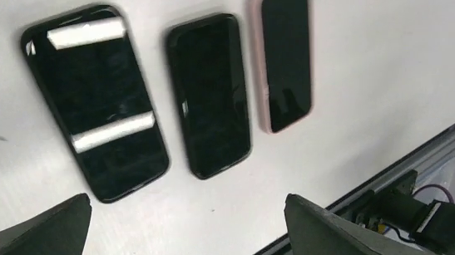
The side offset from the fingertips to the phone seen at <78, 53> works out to eight centimetres to the left.
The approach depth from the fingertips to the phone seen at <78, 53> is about twelve centimetres.
